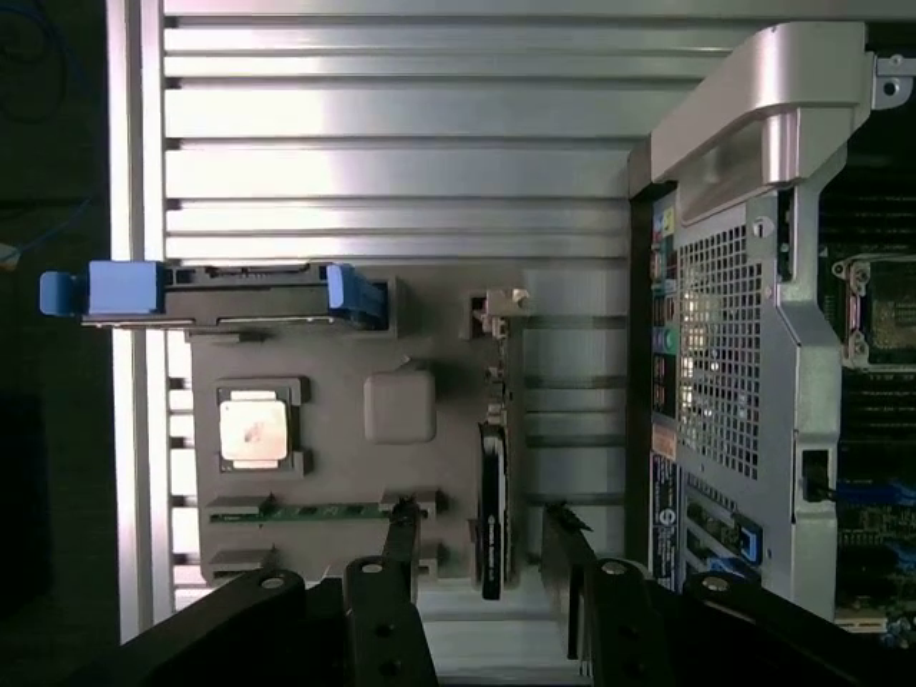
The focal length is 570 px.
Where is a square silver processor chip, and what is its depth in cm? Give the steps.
Location: (252, 422)
Edge pixels: (254, 394), (254, 468)
Span in pixels = 468 − 394 = 74 px
True span ≈ 4.8 cm
Depth = focal length × true span ÷ span in pixels = 570 × 4.8 ÷ 74 = 37.0 cm
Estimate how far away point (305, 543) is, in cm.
36.9
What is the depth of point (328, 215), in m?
0.373
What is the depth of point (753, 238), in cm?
22.4
